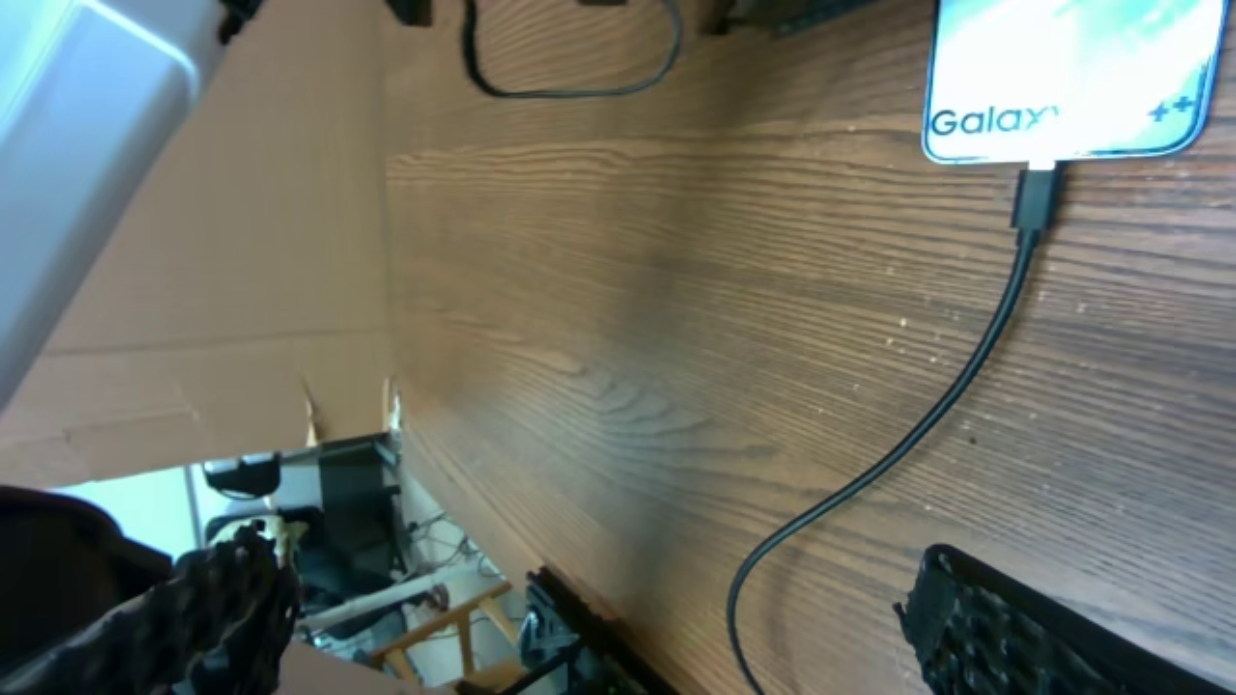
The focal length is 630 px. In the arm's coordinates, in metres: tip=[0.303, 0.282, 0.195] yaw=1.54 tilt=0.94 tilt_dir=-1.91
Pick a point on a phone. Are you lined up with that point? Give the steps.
Phone: pixel (1070, 78)
Where the gripper would land, going straight down: (1077, 383)
Offset right in the image ~ -0.010 m
Offset up in the image ~ 0.101 m
Image right, in the arm's axes = (cos(yaw), sin(yaw)) = (cos(1.54), sin(1.54)) = (0.031, 1.000)
Image up, in the arm's axes = (-sin(yaw), cos(yaw)) = (-1.000, 0.031)
Move = offset right * image right + offset up * image up = -0.010 * (0.031, 1.000) + 0.101 * (-1.000, 0.031) = (-0.101, -0.007) m
Goal = tip + move = (0.303, 0.282) + (-0.101, -0.007) = (0.202, 0.275) m
Length of the move = sqrt((-0.101)**2 + (-0.007)**2) = 0.101 m
Lined up (within 0.02 m)? 0.101 >= 0.02, so no
